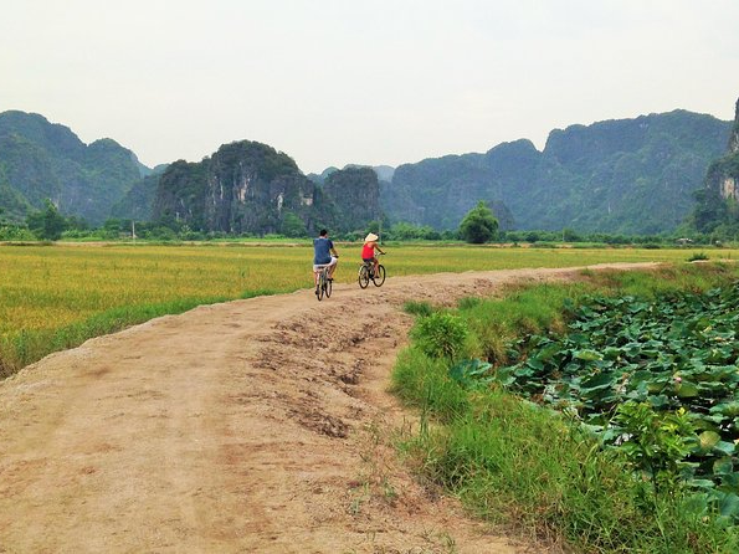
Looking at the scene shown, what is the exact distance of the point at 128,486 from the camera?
3283 mm

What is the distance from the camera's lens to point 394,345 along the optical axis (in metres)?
9.62

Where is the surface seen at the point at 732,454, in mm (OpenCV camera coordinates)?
(2468, 1204, 3919)

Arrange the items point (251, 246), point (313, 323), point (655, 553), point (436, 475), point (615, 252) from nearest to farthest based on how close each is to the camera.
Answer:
point (655, 553) → point (436, 475) → point (313, 323) → point (615, 252) → point (251, 246)

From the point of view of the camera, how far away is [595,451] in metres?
3.73

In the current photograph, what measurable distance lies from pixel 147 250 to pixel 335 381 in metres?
40.3

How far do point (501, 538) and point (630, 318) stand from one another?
1128cm

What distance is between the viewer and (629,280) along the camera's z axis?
19721 mm

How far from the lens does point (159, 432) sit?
416 centimetres

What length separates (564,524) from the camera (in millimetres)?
3090

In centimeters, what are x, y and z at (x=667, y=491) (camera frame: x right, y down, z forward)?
(165, 119, 320)

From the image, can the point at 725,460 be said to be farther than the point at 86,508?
Yes

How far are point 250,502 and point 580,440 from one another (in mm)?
2263

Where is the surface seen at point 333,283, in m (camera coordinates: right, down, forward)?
(-1.02, 0.20, 16.57)

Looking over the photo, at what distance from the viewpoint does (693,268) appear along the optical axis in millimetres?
23318

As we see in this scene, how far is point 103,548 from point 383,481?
1.56 metres

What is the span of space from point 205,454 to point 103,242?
6786 centimetres

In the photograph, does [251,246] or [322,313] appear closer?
[322,313]

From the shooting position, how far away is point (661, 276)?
2107 cm

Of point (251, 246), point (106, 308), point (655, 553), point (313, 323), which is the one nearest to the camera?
point (655, 553)

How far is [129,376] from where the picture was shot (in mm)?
5699

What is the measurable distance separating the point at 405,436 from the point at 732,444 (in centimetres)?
234

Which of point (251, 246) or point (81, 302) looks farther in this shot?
point (251, 246)
